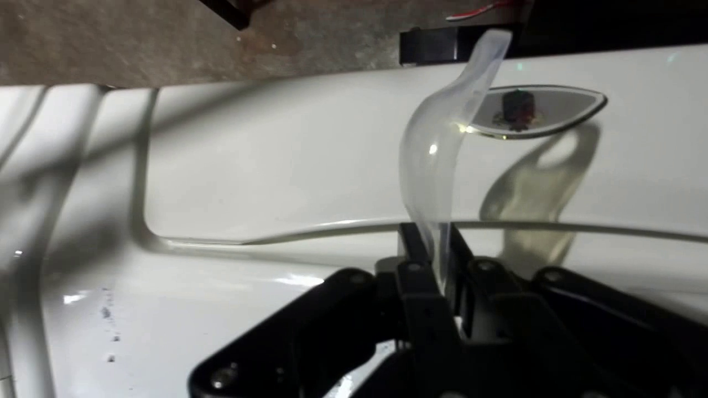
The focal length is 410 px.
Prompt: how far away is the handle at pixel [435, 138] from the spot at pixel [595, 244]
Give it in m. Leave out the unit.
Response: 0.119

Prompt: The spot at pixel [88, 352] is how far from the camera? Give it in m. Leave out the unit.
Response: 0.307

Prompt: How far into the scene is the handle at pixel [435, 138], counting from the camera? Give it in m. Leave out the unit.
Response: 0.181

